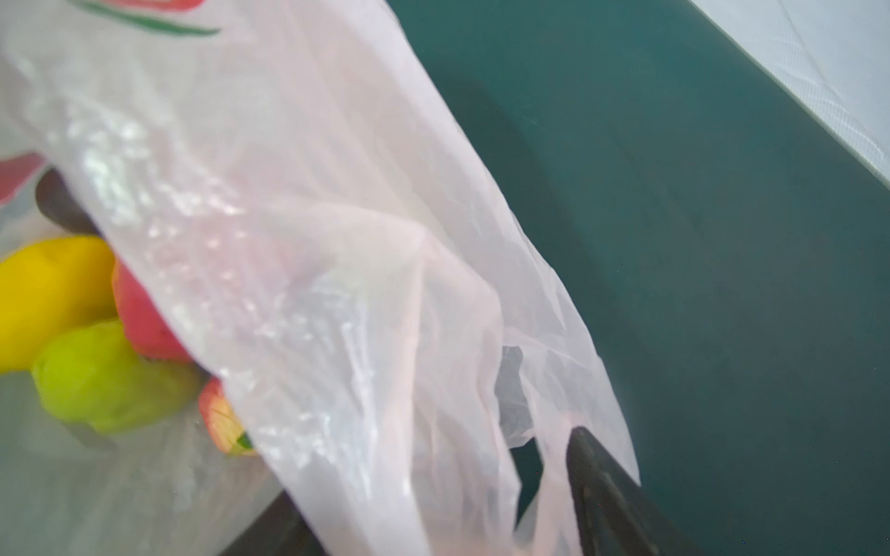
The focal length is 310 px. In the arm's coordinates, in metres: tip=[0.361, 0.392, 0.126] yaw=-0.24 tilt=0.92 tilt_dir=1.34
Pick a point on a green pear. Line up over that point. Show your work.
Green pear: pixel (105, 380)
Spot straight below the gripper: (451, 441)
Error right in the image ≈ -0.174 m
Error up in the image ≈ 0.027 m
Image right, in the arm's axes = (cos(yaw), sin(yaw)) = (cos(-0.24), sin(-0.24)) = (0.971, -0.238)
Image up, in the arm's axes = (-sin(yaw), cos(yaw)) = (0.238, 0.971)
Move = error right × image right + error up × image up = -0.174 × (0.971, -0.238) + 0.027 × (0.238, 0.971) = (-0.163, 0.068) m
Target = tip + move = (0.361, 0.392) + (-0.163, 0.068) = (0.198, 0.460) m
Length of the move = √((-0.163)² + 0.068²) = 0.177 m
Already lined up (within 0.02 m)? 0.177 ≥ 0.02, so no
